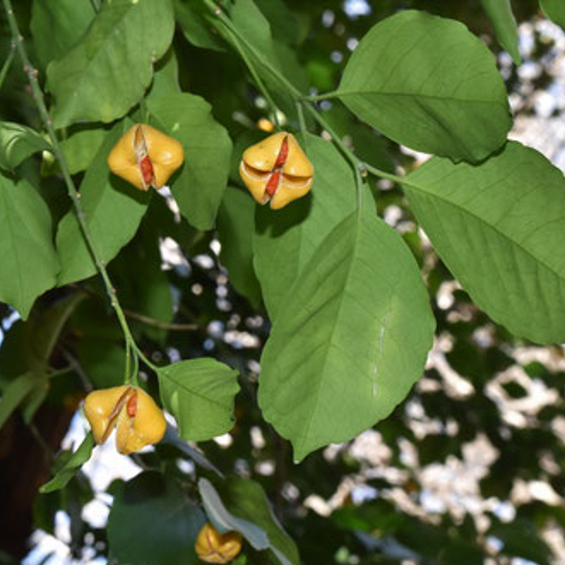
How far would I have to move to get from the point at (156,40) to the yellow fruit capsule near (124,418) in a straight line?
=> 8.8 centimetres
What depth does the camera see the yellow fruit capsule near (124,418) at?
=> 32.9 centimetres
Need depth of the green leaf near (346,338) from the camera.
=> 31.5 centimetres
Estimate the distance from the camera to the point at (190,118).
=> 35.8 centimetres
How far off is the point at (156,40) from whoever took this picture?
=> 33.8 centimetres
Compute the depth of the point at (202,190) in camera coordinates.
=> 36.2 centimetres
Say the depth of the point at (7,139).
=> 34.0 centimetres
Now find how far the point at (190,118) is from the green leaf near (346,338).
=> 7.7 centimetres
